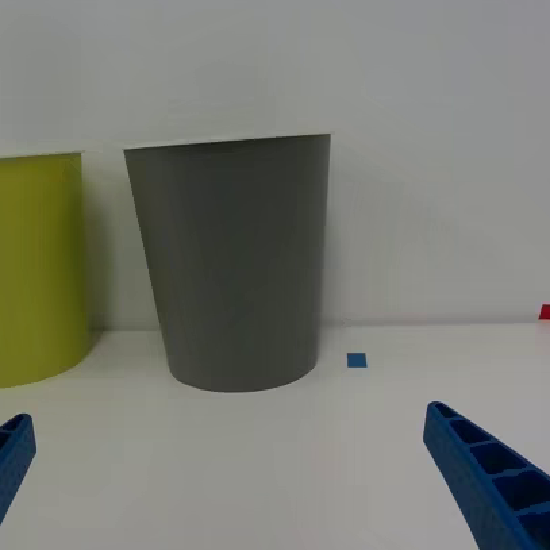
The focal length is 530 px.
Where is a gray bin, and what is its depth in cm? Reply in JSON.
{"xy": [235, 258], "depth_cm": 45.2}
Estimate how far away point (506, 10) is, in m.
0.541
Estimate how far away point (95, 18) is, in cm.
59.5
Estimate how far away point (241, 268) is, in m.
0.456
